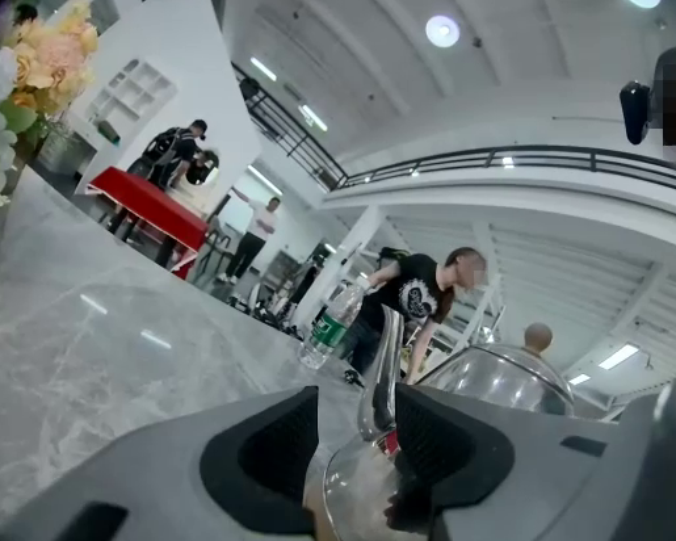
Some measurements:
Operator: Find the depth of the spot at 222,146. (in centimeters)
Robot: 258.1 cm
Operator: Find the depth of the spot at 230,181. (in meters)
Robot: 2.790 m
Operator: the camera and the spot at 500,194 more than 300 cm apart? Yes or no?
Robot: no
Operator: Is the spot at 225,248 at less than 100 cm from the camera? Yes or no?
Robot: no
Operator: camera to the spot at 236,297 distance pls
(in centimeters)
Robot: 218.7 cm
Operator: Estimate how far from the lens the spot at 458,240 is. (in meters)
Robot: 2.889 m
